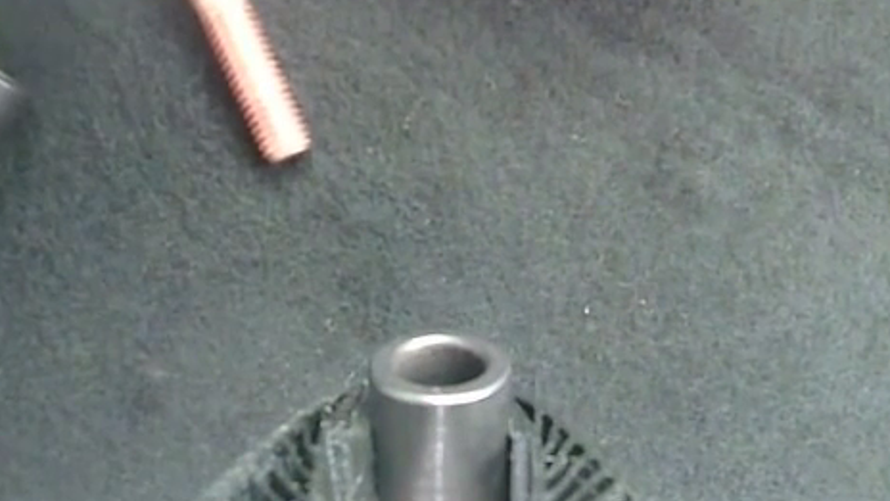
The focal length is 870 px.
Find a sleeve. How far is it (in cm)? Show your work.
Location: (438, 496)
Edge pixels: (373, 477), (509, 477)
Apparent size = 509 - 373 = 136 px
True size ≈ 1.8 cm
Distance from the camera = focal length × true size / apparent size = 870 × 1.8 / 136 = 11.5 cm
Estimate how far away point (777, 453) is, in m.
0.179
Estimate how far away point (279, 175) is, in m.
0.169
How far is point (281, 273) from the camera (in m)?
0.169
